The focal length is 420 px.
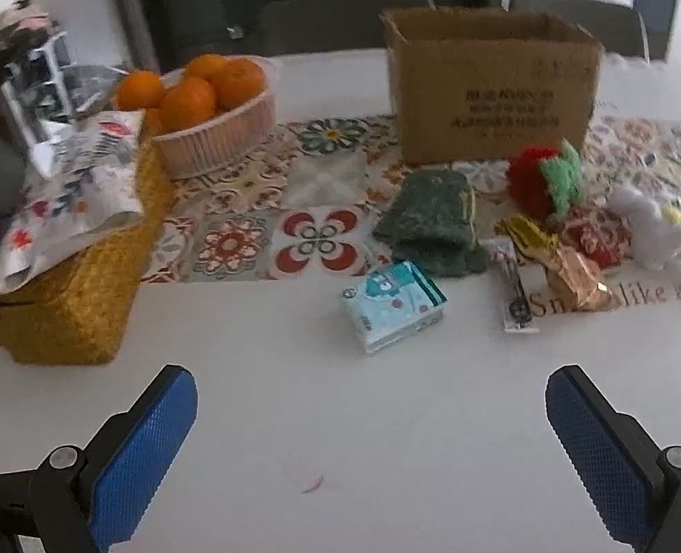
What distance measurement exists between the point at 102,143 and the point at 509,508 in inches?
16.67

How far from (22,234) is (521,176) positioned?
453mm

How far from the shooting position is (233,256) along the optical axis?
1.358 feet

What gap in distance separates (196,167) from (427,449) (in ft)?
1.376

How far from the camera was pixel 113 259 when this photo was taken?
0.356 metres

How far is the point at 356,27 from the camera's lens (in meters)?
0.742

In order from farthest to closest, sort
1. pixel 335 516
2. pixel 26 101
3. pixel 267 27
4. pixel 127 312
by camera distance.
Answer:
pixel 26 101
pixel 267 27
pixel 127 312
pixel 335 516

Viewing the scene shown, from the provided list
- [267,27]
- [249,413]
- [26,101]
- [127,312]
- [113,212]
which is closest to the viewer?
[113,212]

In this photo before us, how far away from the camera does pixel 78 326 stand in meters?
0.307

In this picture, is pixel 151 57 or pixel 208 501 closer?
pixel 208 501

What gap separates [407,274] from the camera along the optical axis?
13.26 inches

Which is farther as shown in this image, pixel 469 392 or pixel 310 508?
pixel 469 392

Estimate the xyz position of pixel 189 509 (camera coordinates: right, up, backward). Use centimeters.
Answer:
(-11.0, -16.7, -25.7)

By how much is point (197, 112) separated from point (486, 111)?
1.076ft

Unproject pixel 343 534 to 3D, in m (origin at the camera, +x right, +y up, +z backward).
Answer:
(-0.001, -0.168, -0.239)

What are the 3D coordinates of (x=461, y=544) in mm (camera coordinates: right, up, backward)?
(72, -172, -223)

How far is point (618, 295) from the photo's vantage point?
0.323m

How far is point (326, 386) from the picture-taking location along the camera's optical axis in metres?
0.312

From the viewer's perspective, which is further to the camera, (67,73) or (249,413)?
(67,73)

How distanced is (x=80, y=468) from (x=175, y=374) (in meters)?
0.041

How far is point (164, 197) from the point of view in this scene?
1.534 ft

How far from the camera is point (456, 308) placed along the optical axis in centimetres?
34.2

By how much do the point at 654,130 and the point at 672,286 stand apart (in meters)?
0.331
